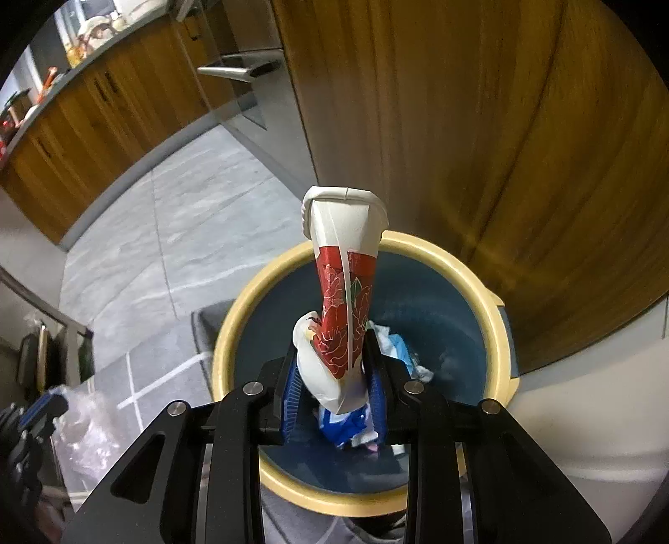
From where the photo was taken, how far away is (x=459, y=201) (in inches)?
7.46

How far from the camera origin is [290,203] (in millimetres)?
680

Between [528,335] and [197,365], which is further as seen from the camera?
[197,365]

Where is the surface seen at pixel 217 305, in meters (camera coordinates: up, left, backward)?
(-0.037, 0.150, -0.304)

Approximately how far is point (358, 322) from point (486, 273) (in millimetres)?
179

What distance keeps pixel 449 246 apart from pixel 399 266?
56mm

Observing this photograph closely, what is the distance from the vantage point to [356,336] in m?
0.09

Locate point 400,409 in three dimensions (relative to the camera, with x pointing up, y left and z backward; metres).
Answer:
(-0.042, -0.021, -0.073)

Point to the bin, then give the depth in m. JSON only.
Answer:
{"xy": [234, 331], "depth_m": 0.231}

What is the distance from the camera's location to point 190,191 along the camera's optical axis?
2.679ft

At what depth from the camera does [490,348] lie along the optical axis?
0.567ft

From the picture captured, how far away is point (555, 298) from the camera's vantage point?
0.467 ft

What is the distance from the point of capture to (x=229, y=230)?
66.8 cm

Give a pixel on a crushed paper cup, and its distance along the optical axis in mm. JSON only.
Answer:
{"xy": [345, 288], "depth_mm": 88}

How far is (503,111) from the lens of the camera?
0.340ft

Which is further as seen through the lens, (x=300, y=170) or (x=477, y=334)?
(x=300, y=170)

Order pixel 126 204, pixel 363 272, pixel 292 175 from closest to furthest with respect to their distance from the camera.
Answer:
1. pixel 363 272
2. pixel 292 175
3. pixel 126 204

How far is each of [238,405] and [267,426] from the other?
0.01 m

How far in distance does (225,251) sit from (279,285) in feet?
1.44
